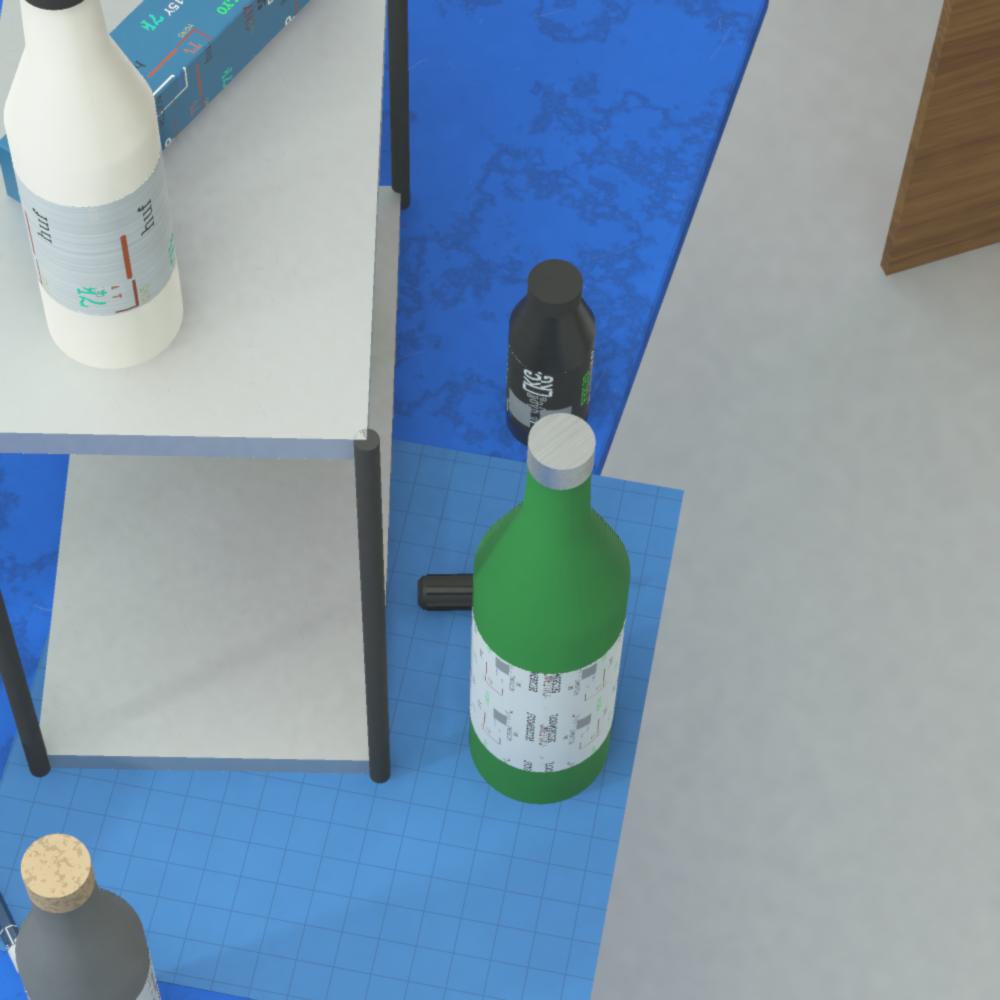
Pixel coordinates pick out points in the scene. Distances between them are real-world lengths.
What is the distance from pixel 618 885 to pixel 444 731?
2.768 ft

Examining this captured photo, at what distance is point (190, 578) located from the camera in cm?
146.6

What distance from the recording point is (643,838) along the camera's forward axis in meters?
2.271

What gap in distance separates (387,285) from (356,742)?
0.301 m

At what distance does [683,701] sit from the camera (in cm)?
234.0

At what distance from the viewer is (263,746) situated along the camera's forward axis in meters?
1.414

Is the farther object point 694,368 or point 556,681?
point 694,368

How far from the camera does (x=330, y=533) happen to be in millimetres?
1483

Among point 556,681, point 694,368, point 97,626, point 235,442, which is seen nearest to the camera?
point 235,442

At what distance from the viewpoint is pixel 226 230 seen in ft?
3.928

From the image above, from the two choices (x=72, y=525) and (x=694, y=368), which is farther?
(x=694, y=368)

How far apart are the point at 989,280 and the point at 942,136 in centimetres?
22.1

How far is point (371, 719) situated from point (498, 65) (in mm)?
513

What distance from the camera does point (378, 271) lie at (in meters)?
1.578

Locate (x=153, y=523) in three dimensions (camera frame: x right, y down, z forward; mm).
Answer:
(-194, 13, 1484)

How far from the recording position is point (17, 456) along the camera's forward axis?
152.6cm

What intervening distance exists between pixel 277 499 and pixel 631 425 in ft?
3.377

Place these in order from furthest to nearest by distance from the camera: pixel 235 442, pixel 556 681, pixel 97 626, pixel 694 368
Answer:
pixel 694 368 → pixel 97 626 → pixel 556 681 → pixel 235 442

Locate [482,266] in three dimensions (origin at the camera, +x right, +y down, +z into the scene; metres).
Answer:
(-0.011, -0.141, 1.604)

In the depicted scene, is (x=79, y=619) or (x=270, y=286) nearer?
(x=270, y=286)

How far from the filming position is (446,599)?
4.801 ft

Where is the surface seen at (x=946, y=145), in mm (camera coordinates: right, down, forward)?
(409, -325, 2429)

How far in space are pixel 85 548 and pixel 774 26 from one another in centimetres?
147.1
